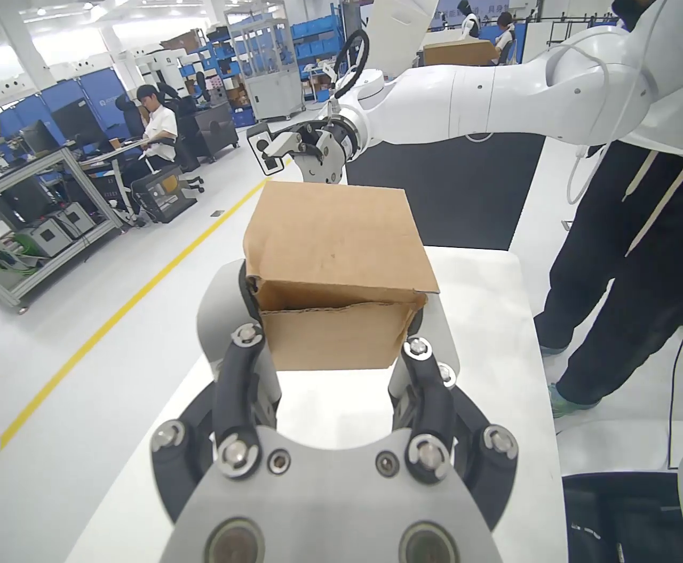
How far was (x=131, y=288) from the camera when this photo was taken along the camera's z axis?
1883 mm

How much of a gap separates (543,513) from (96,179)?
3740 mm

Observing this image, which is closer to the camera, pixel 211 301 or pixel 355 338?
pixel 211 301

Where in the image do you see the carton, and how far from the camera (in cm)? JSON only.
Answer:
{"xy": [337, 246], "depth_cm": 11.2}

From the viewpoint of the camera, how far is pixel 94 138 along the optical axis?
85.44 inches

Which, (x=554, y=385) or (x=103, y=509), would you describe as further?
(x=554, y=385)

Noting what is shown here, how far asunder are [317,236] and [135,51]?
25.777 feet

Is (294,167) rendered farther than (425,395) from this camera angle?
Yes

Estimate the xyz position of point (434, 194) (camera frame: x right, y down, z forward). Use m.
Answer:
(0.425, -0.381, 1.060)

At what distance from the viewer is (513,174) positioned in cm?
91.8

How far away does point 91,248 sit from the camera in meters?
2.54

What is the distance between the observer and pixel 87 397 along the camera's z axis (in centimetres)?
125.8

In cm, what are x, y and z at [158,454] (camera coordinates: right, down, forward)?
(-4.9, 4.7, 6.7)

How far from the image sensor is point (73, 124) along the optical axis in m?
2.07

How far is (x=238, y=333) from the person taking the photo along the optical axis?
8.7 cm

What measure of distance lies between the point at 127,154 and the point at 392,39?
300.5cm

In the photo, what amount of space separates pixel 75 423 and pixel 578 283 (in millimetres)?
2170

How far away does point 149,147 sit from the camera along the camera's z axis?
2627mm
